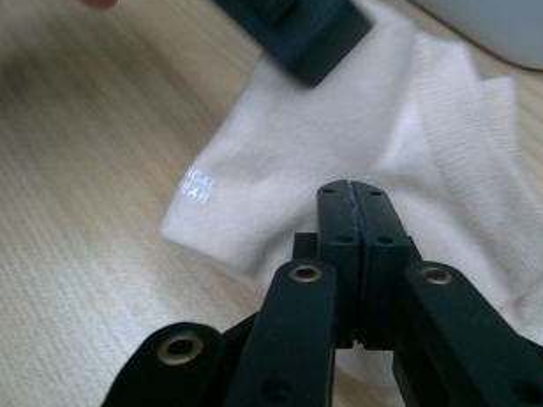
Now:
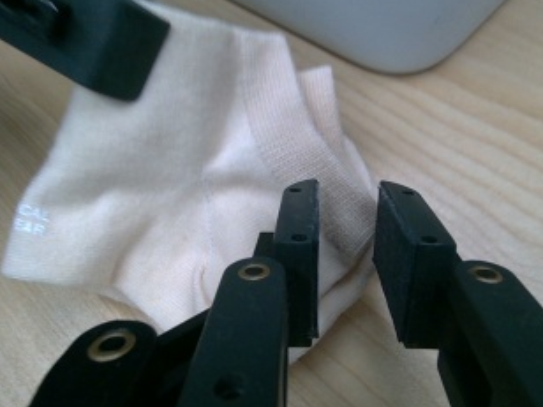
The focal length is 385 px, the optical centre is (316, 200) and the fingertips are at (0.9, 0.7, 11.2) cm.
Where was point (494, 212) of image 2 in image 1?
out of view
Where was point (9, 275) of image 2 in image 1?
[165, 234]
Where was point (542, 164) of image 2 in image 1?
out of view
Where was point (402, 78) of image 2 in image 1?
[538, 74]
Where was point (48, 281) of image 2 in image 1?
[198, 246]
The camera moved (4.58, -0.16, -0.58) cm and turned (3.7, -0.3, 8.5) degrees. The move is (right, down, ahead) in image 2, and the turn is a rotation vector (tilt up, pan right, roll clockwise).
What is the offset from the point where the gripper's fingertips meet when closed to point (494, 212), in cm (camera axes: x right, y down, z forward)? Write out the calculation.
In image 1: out of view, so can't triangulate
Estimated depth: about 13.0 cm
Right of the camera = (x - centre x) * depth / focal length = (494 - 316) * 13.0 / 385 = 6.0 cm
Down from the camera = (y - centre y) * depth / focal length = (212 - 200) * 13.0 / 385 = 0.4 cm
Offset = (right, down, depth) - fingertips = (6.0, 0.4, 13.0) - (0.9, 0.7, 11.2) = (5.1, -0.3, 1.8) cm
Between the fingers? no
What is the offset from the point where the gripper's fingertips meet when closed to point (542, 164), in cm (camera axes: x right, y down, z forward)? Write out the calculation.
In image 1: out of view, so can't triangulate
Estimated depth: about 13.8 cm
Right of the camera = (x - centre x) * depth / focal length = (542 - 316) * 13.8 / 385 = 8.1 cm
Down from the camera = (y - centre y) * depth / focal length = (164 - 200) * 13.8 / 385 = -1.3 cm
Offset = (right, down, depth) - fingertips = (8.1, -1.3, 13.8) - (0.9, 0.7, 11.2) = (7.2, -2.0, 2.6) cm
Between the fingers? no
